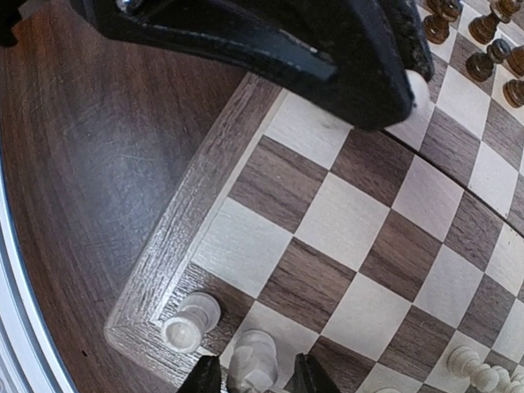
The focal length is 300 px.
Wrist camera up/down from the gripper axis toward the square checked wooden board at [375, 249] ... Up
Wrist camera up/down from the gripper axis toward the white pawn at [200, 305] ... Up
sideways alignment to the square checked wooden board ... Right: 5 cm
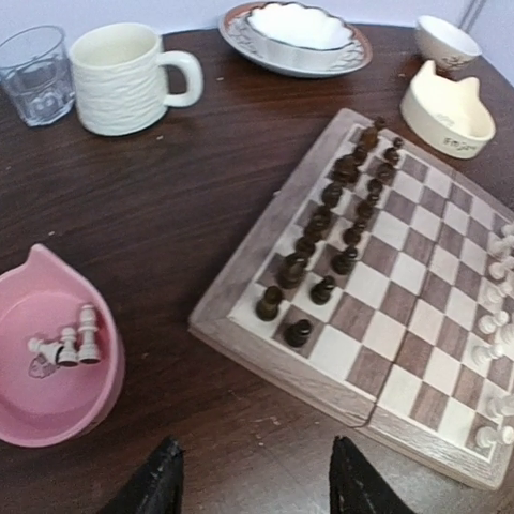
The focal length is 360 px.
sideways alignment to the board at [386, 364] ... Right: 9 cm
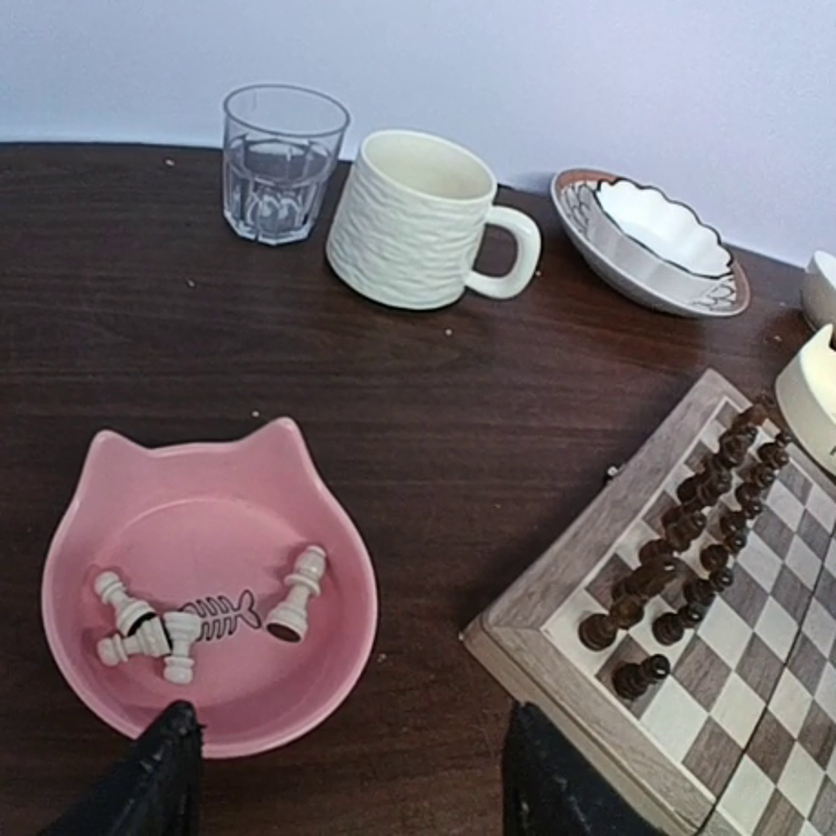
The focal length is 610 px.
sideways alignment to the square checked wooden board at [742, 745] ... Right: 18 cm
